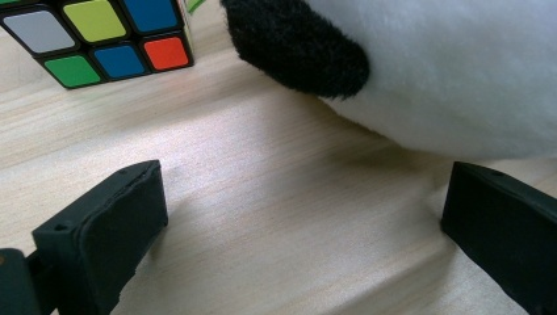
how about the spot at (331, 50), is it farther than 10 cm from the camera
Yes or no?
no
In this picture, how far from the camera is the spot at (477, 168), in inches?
I'd estimate 3.0 in.
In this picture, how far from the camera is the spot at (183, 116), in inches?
Roughly 4.5 in.
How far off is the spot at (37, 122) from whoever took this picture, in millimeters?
114 mm from the camera.
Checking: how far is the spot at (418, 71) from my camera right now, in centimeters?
About 5.4 cm.
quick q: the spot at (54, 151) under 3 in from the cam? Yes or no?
no
